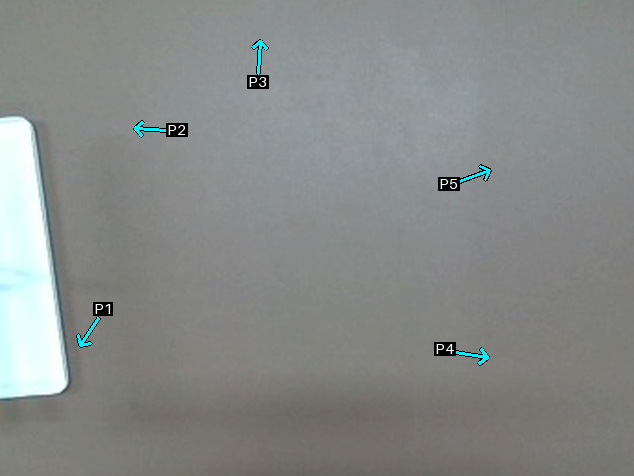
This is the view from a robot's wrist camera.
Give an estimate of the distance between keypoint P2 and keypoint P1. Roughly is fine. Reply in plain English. About 20 cm, straight-line.
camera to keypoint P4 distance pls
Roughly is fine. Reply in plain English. It's roughly 62 cm from the lens.
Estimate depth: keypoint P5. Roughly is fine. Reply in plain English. That's 61 cm.
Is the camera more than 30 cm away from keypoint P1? Yes.
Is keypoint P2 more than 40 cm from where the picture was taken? Yes.
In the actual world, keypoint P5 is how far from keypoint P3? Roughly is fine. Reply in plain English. Estimated: 22 cm.
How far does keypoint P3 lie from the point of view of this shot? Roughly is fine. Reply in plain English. 62 cm from the camera.
